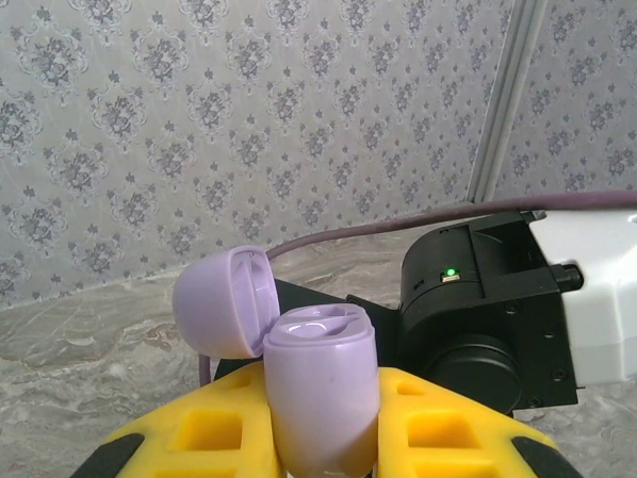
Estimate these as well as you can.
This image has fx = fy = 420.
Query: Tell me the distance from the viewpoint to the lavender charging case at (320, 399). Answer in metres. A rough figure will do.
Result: 0.07
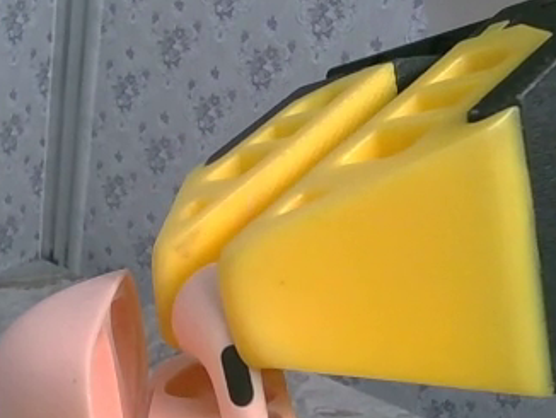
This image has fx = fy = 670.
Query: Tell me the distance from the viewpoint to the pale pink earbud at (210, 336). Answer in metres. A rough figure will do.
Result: 0.08
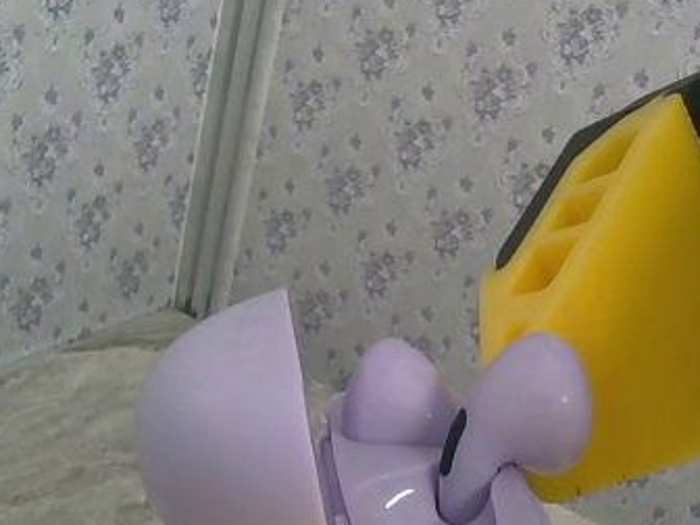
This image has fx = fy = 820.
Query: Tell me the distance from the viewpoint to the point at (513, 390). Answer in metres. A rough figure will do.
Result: 0.09
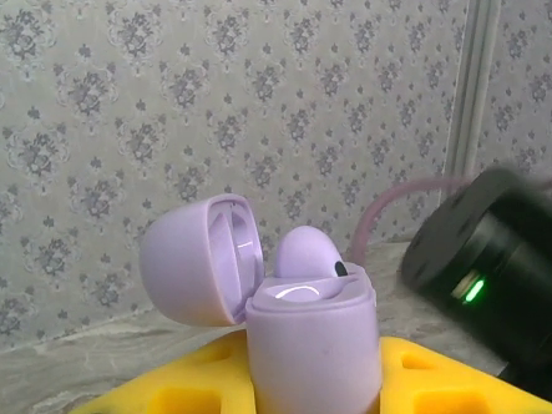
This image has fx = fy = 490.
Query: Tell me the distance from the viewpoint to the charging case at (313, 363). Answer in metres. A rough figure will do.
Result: 0.07
